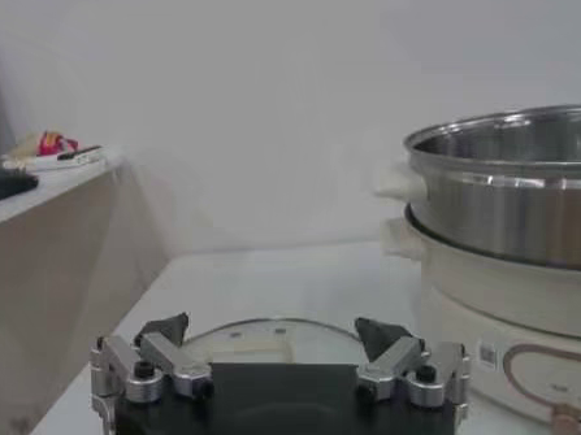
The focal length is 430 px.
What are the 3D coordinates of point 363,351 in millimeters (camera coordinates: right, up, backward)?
(81, -150, -486)

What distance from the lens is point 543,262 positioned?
31.6 cm

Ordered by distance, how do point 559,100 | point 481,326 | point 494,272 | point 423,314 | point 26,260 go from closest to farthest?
point 494,272 → point 481,326 → point 423,314 → point 559,100 → point 26,260

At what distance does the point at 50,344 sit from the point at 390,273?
0.74 m

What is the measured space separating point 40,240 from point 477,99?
2.707ft

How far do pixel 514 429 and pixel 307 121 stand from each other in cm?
51.1

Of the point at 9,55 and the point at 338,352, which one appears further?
the point at 9,55

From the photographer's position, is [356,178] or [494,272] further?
[356,178]

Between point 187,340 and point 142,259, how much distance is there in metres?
0.35

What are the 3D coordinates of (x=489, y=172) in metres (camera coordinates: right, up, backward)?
(0.146, 0.034, -0.327)

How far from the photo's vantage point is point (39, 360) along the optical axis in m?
0.90

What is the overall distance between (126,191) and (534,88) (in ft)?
2.30

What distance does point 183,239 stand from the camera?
81.2cm

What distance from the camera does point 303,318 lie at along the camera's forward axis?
56.1cm

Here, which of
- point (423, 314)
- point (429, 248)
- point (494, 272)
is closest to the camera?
point (494, 272)

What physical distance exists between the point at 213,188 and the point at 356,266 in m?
0.29

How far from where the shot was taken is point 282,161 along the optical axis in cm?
74.5

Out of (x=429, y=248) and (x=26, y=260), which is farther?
(x=26, y=260)

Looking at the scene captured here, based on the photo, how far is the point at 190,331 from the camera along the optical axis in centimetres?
56.5

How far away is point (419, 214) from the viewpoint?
1.362ft

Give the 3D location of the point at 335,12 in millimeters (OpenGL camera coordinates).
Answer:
(69, 315, -662)

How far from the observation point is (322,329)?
534 mm

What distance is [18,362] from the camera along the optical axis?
91.1 centimetres
